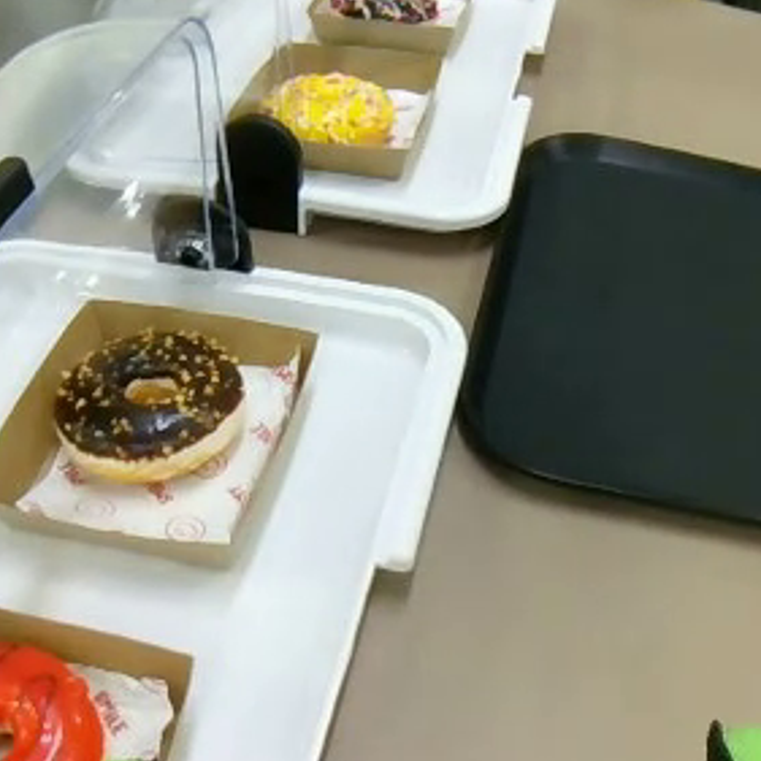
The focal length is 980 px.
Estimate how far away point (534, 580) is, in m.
0.436
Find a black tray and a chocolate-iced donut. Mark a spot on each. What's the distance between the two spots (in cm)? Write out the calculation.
Black tray: at (694, 334), depth ~ 55.2 cm
Chocolate-iced donut: at (153, 404), depth ~ 46.1 cm
Difference in the image plane ~ 30.0 cm
Depth difference = 55.2 - 46.1 = 9.1 cm
Straight-line distance = sqrt(difference in the image plane**2 + depth difference**2) = sqrt(30.0**2 + 9.1**2) = 31.3 cm
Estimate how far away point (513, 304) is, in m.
0.563
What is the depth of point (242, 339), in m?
0.509
